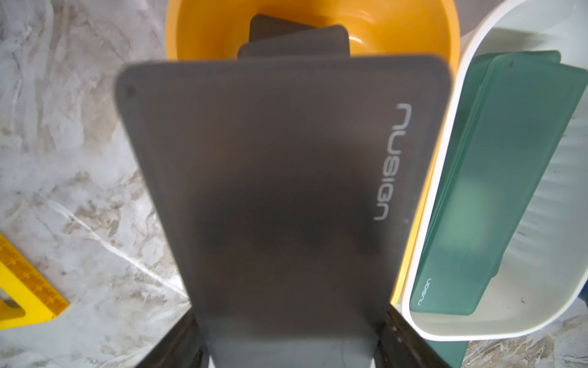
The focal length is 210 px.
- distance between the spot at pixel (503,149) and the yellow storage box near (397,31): 0.111 meters.
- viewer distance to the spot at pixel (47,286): 0.211 meters.
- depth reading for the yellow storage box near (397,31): 0.138 meters.
